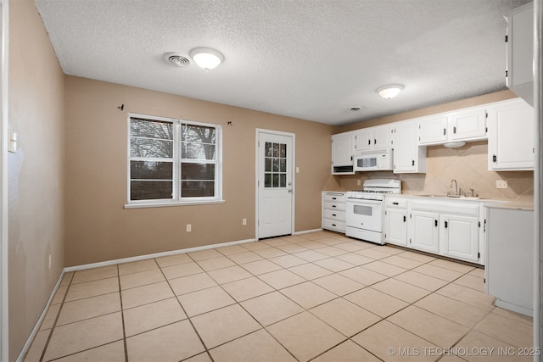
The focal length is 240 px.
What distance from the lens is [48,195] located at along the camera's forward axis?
2.42 meters

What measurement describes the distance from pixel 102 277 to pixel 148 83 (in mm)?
2653

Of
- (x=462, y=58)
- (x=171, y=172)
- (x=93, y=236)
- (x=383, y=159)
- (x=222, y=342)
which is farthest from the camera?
(x=383, y=159)

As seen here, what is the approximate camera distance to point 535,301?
2.89ft

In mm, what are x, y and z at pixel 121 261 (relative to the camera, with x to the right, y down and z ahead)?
(-2138, 1151, 3484)

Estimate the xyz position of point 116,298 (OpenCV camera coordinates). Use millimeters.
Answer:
(-1558, 1186, 2455)

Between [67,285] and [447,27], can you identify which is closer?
[447,27]

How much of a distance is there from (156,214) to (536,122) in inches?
159

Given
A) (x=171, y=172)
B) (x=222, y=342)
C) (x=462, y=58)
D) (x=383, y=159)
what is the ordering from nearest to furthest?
(x=222, y=342)
(x=462, y=58)
(x=171, y=172)
(x=383, y=159)

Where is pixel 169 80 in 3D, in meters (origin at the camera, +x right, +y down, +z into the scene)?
(-1.42, -1.40, 3.39)

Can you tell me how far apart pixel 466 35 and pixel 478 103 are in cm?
206

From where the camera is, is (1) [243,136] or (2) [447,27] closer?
(2) [447,27]

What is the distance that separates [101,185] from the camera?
3.38 metres

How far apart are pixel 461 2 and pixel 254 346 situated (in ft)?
9.97

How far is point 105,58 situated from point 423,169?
16.8 feet

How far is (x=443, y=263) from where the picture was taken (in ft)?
11.8

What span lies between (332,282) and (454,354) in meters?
1.28

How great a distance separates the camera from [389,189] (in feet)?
16.3

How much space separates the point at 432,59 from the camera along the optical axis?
109 inches

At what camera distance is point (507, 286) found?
2303 millimetres

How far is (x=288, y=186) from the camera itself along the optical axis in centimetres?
532

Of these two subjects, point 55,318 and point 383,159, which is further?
point 383,159

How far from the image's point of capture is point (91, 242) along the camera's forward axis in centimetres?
329
